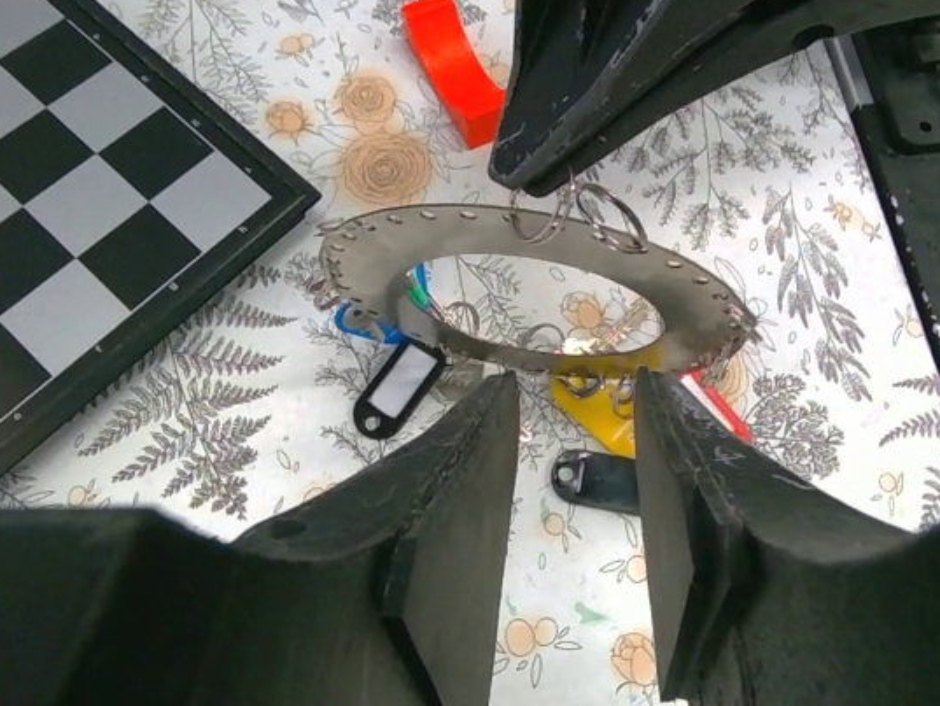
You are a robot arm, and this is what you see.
### Along the gripper's pointing direction, how far is the fingertip plane from the chequered board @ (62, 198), in cm? Leave out the unit.
15.0

### From the jaws, how far left or right is the chequered board, in cm?
21.7 to the left

